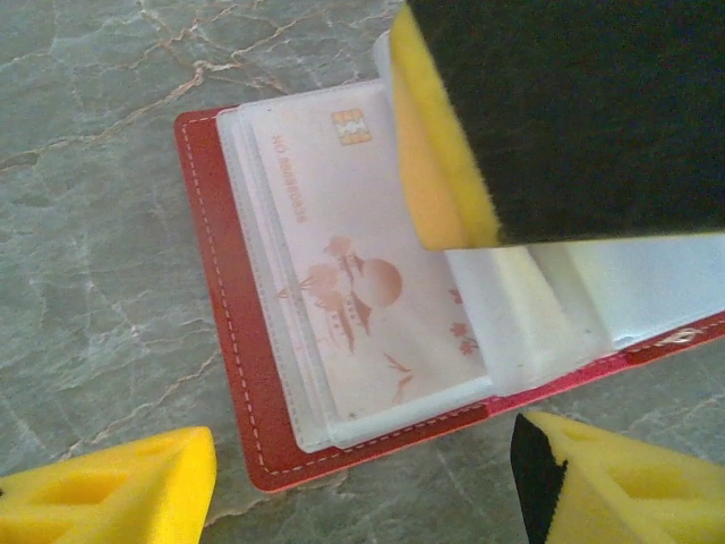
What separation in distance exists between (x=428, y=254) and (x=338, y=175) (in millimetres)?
32

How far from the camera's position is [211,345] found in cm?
11.4

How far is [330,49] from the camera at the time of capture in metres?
0.147

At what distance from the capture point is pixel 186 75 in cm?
13.9

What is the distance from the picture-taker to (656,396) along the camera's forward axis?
0.390 feet

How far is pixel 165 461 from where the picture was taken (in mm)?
74

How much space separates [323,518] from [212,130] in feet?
0.352

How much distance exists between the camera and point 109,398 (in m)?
0.108

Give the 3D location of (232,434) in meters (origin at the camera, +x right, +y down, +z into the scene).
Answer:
(-0.030, 0.039, 0.107)

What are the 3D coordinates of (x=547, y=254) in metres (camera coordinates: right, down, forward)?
(0.050, -0.005, 0.117)

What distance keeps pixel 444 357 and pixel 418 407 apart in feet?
0.045

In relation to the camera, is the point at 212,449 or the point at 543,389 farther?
the point at 543,389

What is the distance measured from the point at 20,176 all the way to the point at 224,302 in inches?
2.76

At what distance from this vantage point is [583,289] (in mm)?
115

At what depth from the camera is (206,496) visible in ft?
0.296

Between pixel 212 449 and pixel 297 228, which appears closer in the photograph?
pixel 212 449

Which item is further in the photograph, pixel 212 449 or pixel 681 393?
pixel 681 393

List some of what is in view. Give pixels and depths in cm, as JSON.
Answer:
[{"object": "card holder", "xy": [227, 340], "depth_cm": 11.2}]
